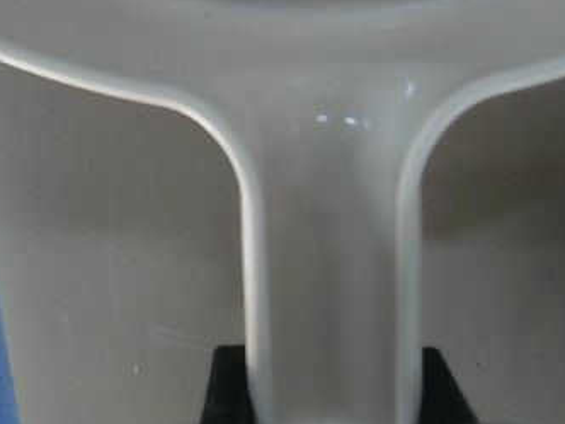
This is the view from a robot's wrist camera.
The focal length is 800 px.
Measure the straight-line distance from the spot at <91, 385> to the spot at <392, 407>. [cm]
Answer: 10.4
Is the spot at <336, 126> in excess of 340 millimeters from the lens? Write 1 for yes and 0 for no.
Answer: 0
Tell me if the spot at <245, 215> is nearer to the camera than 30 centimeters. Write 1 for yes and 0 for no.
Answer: 1
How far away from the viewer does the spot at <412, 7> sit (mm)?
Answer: 187
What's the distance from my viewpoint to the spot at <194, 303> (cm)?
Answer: 21.4
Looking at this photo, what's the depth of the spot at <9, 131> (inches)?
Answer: 8.0
